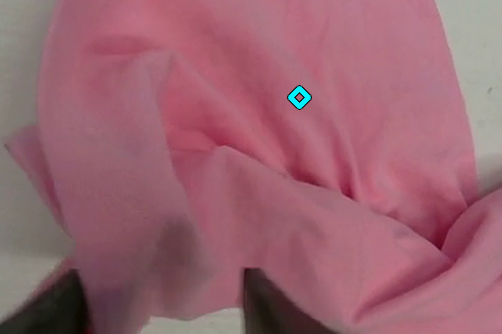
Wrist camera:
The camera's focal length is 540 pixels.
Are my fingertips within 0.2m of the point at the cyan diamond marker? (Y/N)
Y
